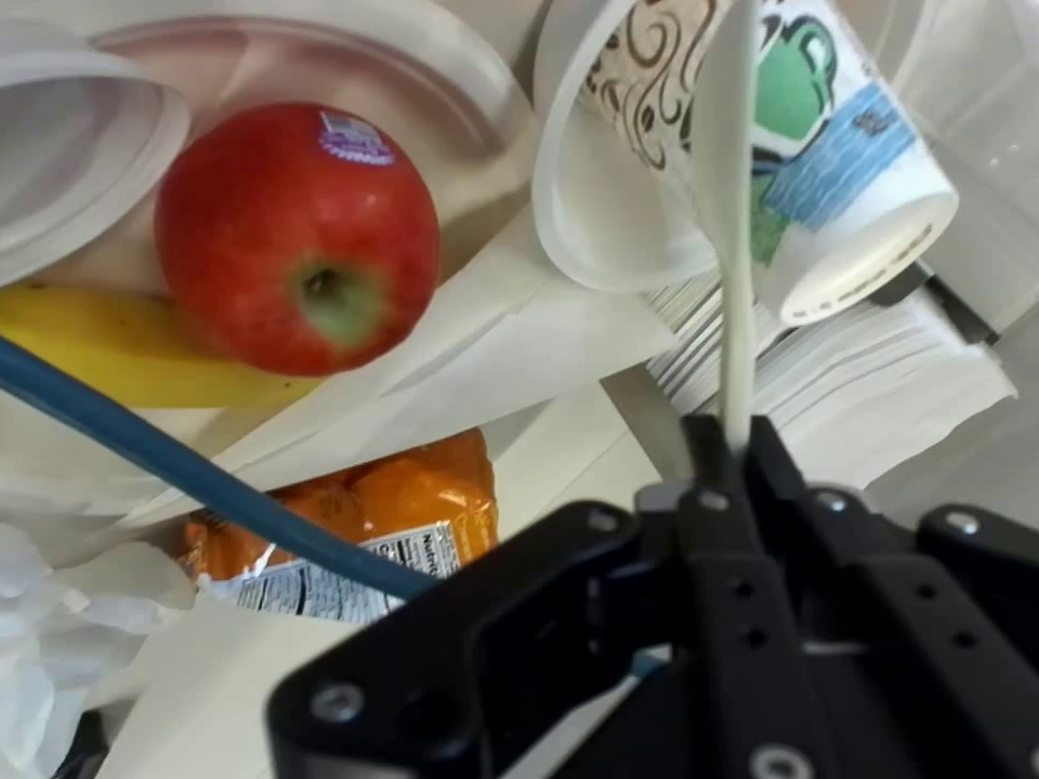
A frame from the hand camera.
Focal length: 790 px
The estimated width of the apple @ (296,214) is 7.1 cm.
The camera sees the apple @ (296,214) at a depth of 19.4 cm.
